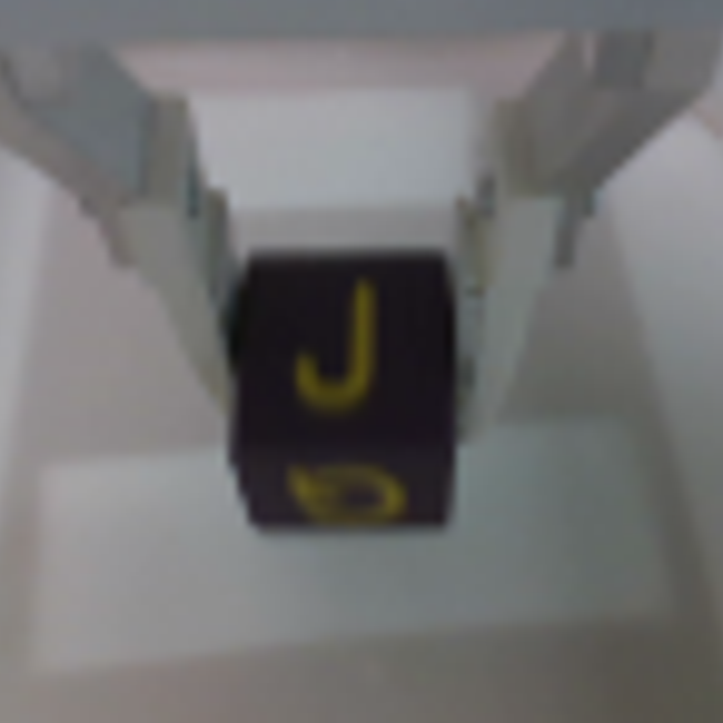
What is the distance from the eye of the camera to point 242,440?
17.0cm

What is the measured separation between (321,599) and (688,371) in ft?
0.331

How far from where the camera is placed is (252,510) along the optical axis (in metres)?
0.192

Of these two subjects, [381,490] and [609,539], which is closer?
[381,490]

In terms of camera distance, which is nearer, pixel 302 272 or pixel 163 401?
pixel 302 272

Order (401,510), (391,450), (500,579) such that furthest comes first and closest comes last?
(500,579), (401,510), (391,450)

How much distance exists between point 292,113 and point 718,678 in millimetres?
195

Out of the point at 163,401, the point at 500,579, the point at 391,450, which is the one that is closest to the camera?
the point at 391,450

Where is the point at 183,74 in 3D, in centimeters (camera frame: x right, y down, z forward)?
(-5.3, -8.7, 31.8)

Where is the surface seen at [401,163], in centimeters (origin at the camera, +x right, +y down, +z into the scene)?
(1.1, -5.6, 29.5)

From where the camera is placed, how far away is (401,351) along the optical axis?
6.99 inches

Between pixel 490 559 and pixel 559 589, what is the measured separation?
15 millimetres

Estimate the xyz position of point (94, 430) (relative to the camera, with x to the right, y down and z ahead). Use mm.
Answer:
(-60, 16, 237)

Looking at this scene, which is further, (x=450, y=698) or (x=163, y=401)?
(x=163, y=401)

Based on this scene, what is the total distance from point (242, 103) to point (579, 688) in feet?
0.640

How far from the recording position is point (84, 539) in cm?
22.0

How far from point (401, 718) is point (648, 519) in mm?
67

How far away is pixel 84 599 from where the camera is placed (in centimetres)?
21.2

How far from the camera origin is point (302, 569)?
21.4 centimetres

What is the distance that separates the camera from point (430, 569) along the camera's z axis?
0.213 m

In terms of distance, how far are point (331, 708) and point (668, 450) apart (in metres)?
0.092

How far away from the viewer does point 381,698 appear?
19.7 centimetres

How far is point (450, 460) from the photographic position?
0.572ft
